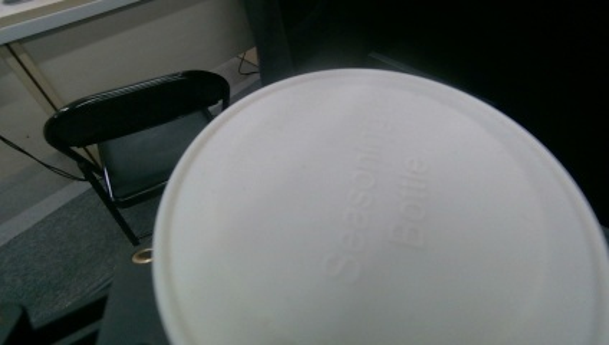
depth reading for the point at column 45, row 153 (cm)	128
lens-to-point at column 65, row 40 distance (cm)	114
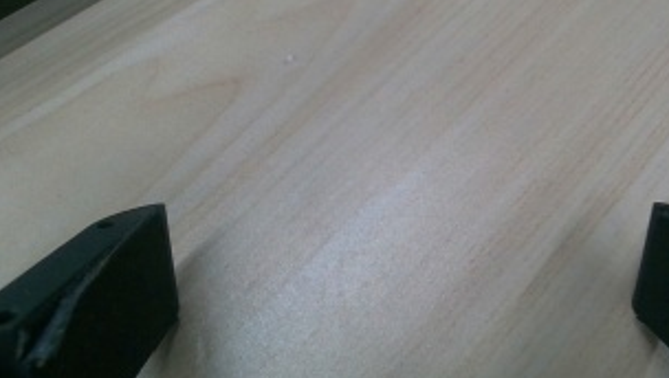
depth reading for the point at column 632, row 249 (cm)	11
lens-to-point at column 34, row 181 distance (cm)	13
